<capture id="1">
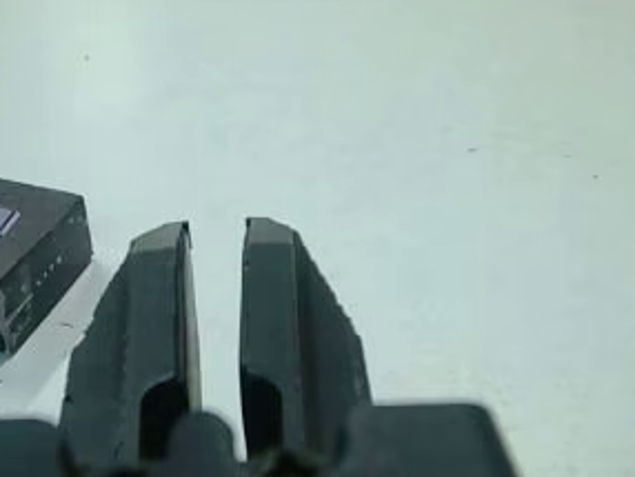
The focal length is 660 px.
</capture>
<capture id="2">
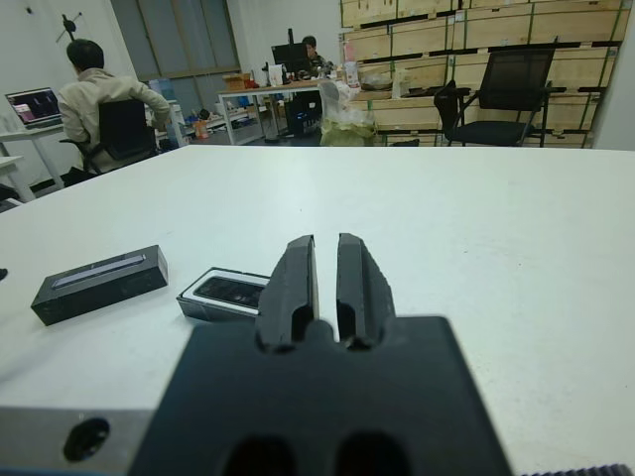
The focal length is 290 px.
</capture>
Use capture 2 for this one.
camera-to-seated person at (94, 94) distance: 161 cm
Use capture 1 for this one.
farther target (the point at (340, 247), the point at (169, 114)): the point at (169, 114)
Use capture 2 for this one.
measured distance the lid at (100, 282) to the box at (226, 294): 13 cm
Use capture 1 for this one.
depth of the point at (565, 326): 21 cm
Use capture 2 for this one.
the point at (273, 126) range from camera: 402 cm
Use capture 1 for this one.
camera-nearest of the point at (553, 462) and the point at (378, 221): the point at (553, 462)
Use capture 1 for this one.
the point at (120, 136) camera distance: 30 cm
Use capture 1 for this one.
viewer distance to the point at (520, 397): 19 cm
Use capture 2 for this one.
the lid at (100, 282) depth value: 28 cm
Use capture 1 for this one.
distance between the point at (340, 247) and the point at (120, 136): 13 cm
